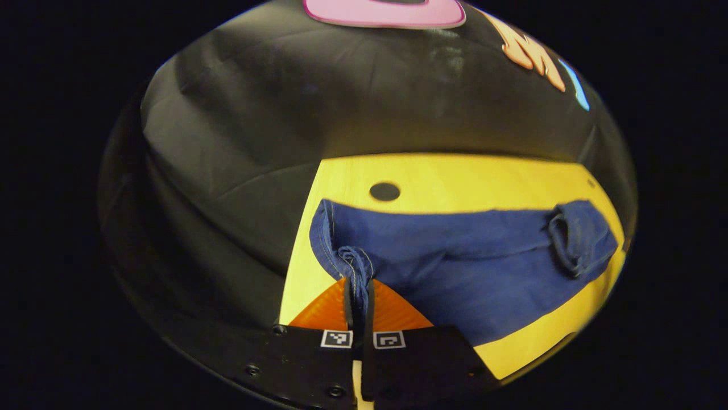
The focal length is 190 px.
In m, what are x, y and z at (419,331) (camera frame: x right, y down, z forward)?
(0.026, 0.065, 0.063)

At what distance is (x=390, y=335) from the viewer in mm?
63

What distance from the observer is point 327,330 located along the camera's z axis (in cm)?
6.6

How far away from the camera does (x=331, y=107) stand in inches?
9.54

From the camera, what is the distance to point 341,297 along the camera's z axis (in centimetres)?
10.5

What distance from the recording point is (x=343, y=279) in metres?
0.13

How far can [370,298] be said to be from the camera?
0.346 feet

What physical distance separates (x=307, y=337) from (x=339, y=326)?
2.0cm

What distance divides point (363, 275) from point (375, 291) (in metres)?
0.02

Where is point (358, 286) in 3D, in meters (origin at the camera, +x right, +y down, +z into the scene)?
(-0.004, 0.066, 0.124)

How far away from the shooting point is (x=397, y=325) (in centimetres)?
7.6

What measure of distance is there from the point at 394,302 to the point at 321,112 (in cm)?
29.5

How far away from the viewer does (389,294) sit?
11.2 centimetres

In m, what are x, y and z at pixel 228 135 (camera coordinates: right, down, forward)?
(-0.253, -0.153, 0.246)

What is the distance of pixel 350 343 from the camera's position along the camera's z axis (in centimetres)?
5.7

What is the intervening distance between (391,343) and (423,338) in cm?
1.5
